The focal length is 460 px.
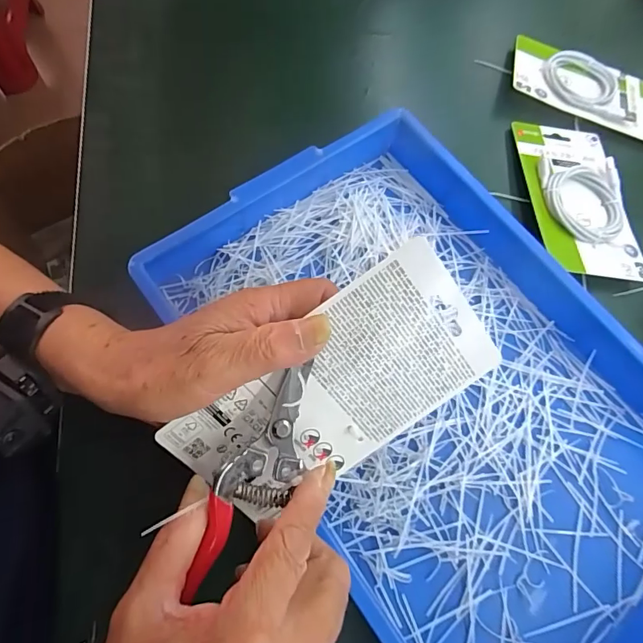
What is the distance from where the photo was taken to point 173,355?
0.749 ft

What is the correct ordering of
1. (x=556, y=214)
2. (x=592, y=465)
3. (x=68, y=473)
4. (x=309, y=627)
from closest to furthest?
(x=309, y=627)
(x=68, y=473)
(x=592, y=465)
(x=556, y=214)

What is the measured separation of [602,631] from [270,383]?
0.29m

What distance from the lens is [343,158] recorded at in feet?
1.32

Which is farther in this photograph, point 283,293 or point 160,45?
point 160,45

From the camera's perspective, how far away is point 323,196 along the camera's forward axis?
16.33 inches

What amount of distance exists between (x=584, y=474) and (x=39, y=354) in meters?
0.39

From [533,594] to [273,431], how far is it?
23.2cm

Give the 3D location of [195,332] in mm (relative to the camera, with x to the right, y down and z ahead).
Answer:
(-65, 5, 231)

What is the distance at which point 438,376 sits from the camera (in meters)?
0.28

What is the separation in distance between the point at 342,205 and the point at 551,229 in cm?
19.5

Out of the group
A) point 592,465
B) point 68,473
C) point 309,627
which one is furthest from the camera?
point 592,465

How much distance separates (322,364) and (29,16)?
170.0 centimetres

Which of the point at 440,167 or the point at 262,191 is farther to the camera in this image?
the point at 440,167

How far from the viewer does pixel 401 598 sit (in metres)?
0.34

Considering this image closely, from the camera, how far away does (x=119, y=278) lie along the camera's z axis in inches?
16.29

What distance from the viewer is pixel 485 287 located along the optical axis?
16.17 inches

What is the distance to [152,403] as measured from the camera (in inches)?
8.99

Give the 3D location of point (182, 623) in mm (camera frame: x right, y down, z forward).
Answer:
(-61, 128, 207)

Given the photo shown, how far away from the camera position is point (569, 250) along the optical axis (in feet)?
1.40

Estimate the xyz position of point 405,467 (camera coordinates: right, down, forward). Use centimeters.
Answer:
(5.9, 10.4, 35.2)

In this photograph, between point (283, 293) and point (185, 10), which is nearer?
point (283, 293)

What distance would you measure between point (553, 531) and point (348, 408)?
0.20 metres
